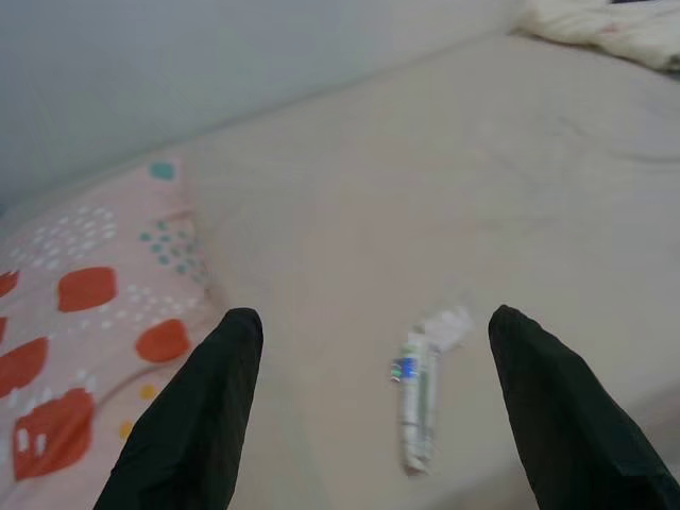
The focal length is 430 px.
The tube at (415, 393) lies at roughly 44.8 centimetres from the camera.
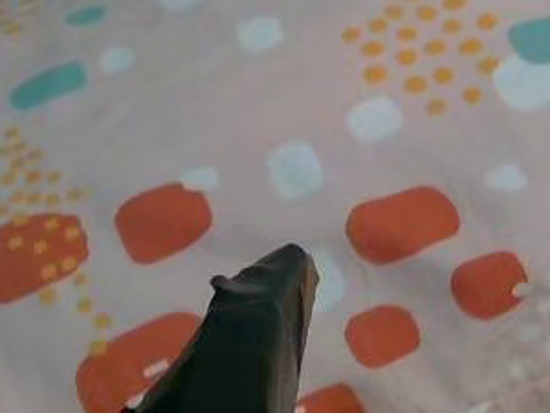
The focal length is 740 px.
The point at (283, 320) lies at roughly 8.5 centimetres from the camera.
